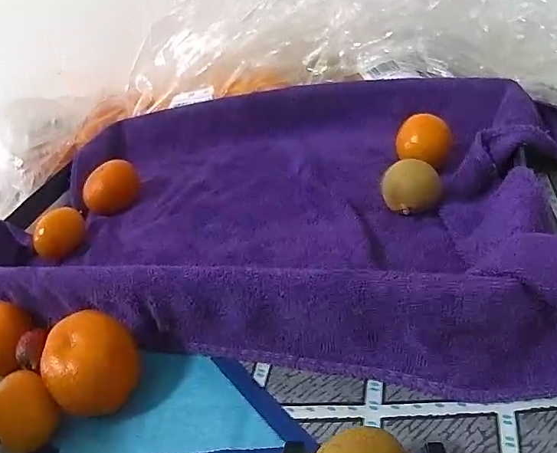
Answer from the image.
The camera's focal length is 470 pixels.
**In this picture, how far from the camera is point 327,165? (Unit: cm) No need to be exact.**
The camera is 28 centimetres from point 327,165.

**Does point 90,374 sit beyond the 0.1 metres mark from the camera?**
Yes

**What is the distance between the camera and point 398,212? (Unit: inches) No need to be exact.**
8 inches from the camera.

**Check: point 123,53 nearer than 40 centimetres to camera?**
No

